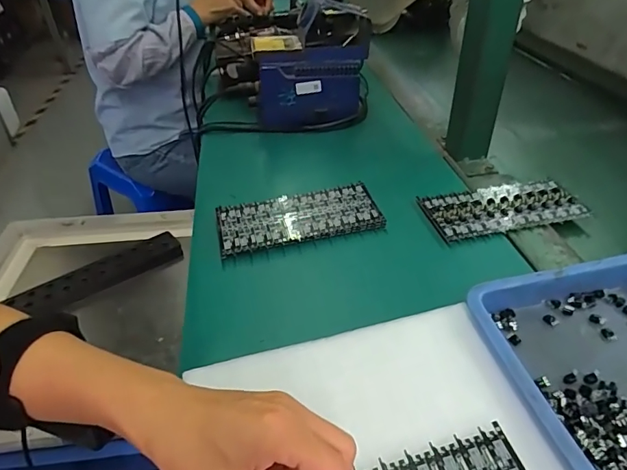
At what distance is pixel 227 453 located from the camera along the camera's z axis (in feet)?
0.697

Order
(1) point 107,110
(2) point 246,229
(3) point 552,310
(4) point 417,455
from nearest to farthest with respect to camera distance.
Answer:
(4) point 417,455 < (3) point 552,310 < (2) point 246,229 < (1) point 107,110

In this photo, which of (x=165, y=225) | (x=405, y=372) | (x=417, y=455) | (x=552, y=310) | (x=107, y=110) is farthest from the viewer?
(x=107, y=110)

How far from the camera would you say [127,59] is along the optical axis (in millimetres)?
863

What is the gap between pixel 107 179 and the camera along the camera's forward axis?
3.895ft

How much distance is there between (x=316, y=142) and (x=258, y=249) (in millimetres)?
248

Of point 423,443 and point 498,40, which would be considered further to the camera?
point 498,40

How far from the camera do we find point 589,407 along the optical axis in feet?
0.916

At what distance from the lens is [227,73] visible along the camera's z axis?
753 mm

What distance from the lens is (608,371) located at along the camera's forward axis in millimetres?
301

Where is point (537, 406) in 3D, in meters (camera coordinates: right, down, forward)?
(0.136, 0.104, 0.267)

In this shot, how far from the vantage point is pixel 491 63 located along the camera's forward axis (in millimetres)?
472

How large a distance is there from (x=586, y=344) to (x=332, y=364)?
189 mm

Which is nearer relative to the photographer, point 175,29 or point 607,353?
point 607,353

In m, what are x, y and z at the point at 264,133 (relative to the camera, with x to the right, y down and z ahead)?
(-0.071, -0.147, 0.650)

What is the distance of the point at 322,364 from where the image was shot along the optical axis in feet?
1.020

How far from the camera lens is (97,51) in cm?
86.4

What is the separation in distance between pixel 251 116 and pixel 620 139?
536 millimetres

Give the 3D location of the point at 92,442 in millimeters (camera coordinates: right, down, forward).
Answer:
(-149, 141, 305)

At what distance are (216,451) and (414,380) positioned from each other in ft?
0.457

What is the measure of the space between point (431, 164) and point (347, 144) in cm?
12.0

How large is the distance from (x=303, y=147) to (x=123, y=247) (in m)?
0.363

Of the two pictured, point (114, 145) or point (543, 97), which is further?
point (114, 145)
